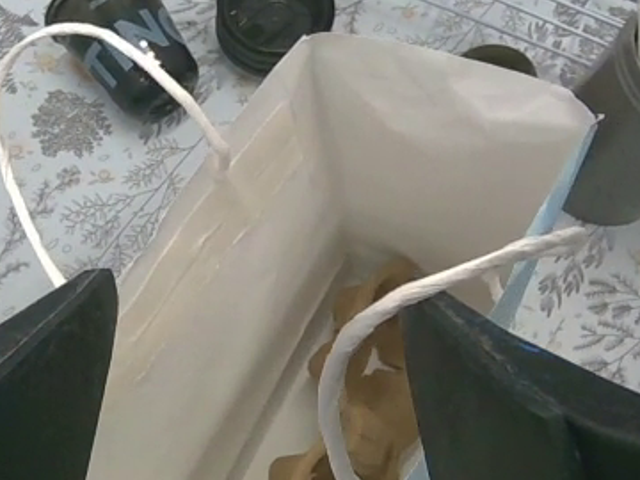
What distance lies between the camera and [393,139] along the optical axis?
0.308 meters

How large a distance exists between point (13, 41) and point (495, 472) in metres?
0.557

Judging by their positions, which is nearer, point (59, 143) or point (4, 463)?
point (4, 463)

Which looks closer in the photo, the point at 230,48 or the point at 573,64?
the point at 230,48

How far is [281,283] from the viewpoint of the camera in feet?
1.217

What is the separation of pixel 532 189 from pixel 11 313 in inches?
14.40

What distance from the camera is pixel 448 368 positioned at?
11.4 centimetres

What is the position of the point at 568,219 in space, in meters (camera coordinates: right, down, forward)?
(0.186, -0.016, 0.540)

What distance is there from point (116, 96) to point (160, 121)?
5.0 centimetres

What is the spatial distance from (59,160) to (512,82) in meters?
0.369

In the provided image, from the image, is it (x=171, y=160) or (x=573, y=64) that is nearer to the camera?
(x=171, y=160)

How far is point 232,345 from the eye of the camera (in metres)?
0.352

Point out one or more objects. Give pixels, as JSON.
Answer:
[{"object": "black coffee cup", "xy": [125, 31]}]

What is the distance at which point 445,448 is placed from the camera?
0.118 m

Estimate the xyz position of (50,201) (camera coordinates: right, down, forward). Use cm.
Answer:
(-20.0, -2.8, 50.3)

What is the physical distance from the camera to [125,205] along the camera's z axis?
1.667ft

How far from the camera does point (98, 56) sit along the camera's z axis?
474 millimetres

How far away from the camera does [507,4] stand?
591 mm
